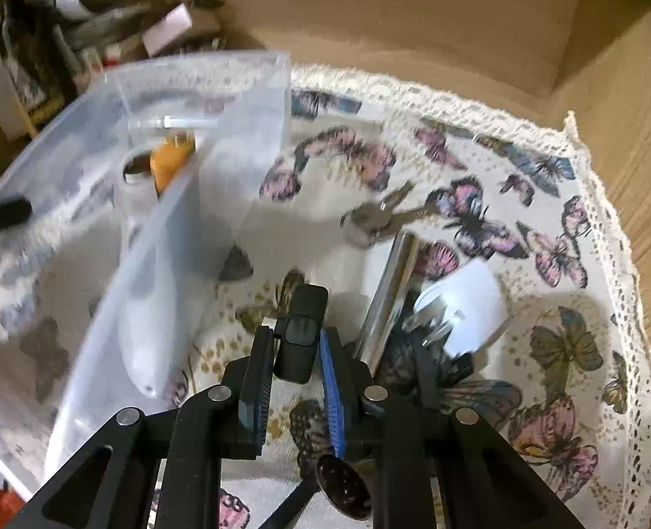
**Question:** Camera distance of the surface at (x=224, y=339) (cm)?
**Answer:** I'd estimate 13.6 centimeters.

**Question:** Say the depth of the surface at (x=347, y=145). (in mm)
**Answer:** Maybe 224 millimeters.

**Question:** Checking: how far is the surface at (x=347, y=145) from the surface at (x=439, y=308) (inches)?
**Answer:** It's about 6.0 inches.

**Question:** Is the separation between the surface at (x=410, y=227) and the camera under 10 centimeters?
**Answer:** no

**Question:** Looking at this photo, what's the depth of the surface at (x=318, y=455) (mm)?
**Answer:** The surface at (x=318, y=455) sits about 111 millimeters away.

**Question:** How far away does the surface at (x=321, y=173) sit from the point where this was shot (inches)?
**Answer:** Its depth is about 8.1 inches.

